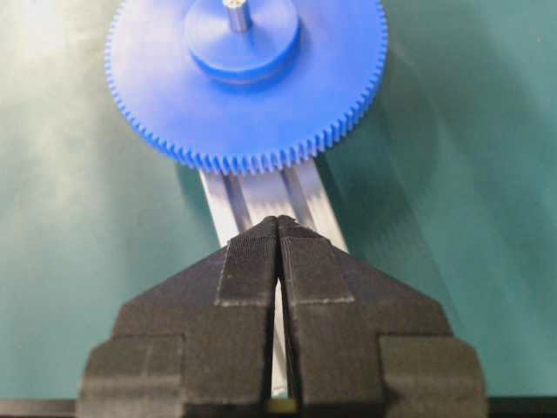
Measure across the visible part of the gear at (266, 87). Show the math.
True size ≈ 13.6 cm
Edges: (110, 87), (377, 87)
Size in pixels = 377 - 110 = 267 px
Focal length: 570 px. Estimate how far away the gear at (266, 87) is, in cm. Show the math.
Distance = focal length * true size / size in pixels = 570 * 13.6 / 267 = 29.0 cm
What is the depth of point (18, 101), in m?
0.36
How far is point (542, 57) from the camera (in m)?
0.34
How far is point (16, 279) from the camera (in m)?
0.31
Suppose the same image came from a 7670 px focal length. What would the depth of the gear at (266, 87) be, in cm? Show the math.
Distance = focal length * true size / size in pixels = 7670 * 13.6 / 267 = 390.7 cm
